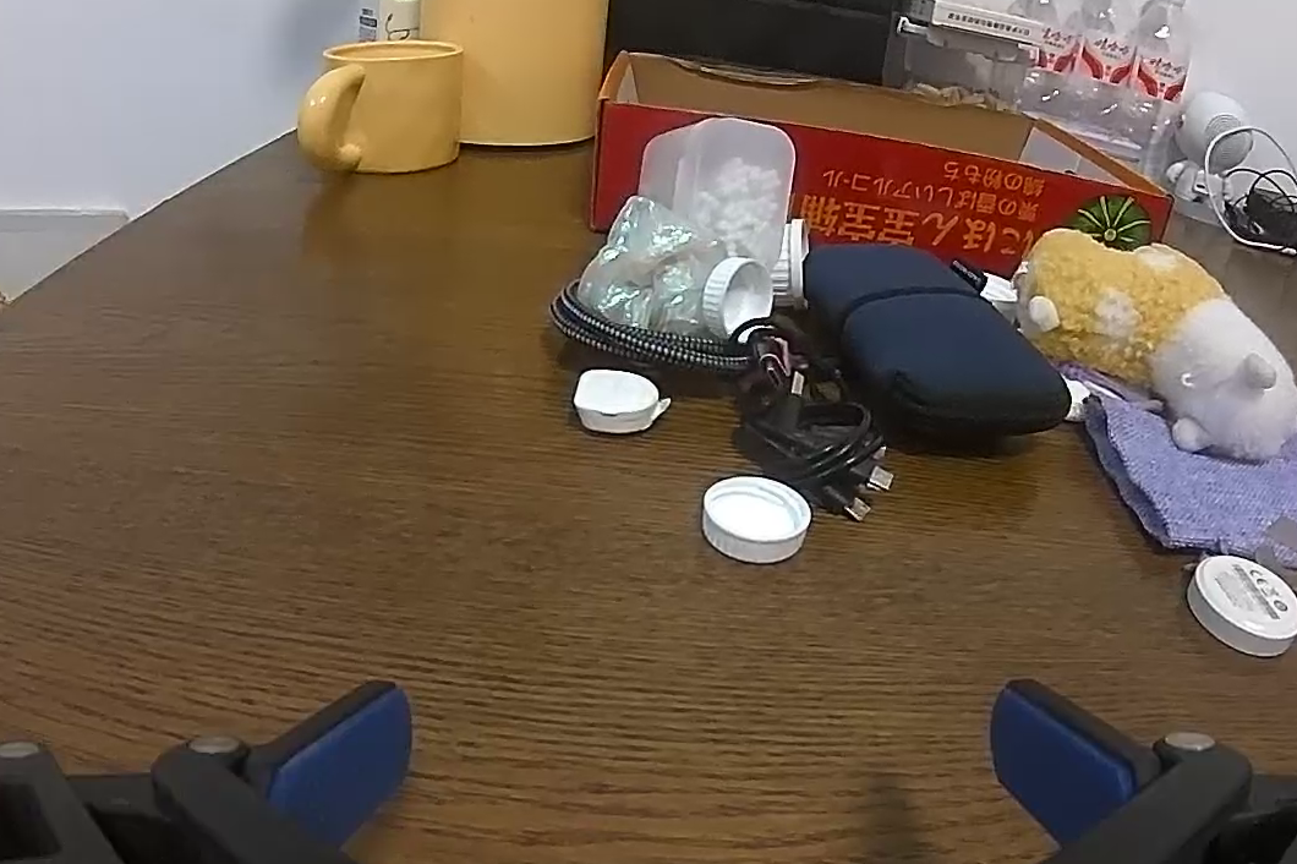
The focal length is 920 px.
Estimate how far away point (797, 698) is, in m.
0.211
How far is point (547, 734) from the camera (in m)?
0.192
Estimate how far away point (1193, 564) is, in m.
0.275
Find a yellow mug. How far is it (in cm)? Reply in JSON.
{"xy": [386, 107], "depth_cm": 52.0}
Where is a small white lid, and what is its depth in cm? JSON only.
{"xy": [753, 515], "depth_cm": 25.5}
